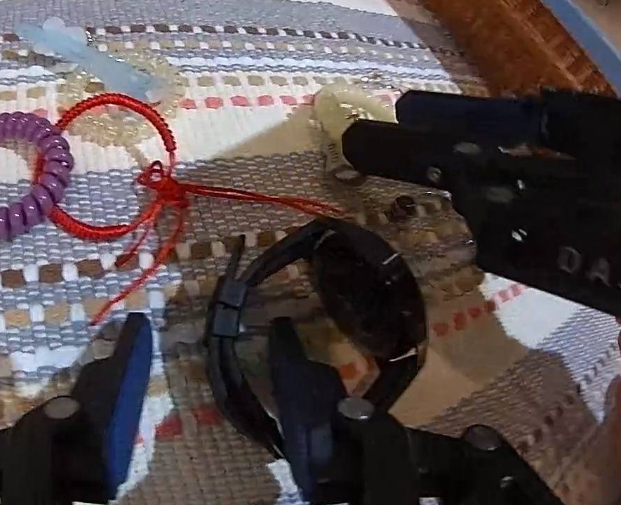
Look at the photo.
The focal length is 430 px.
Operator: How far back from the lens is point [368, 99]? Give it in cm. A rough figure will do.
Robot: 20
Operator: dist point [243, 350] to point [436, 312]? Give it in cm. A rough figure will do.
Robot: 9
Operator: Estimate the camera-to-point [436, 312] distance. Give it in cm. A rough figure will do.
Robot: 18
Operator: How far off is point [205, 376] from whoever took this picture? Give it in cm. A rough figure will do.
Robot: 13
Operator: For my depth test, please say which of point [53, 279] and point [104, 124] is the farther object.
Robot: point [104, 124]
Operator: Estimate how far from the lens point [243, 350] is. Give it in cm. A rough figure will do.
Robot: 14
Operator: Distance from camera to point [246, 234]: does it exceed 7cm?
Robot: yes
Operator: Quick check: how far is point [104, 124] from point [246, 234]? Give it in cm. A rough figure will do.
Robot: 7
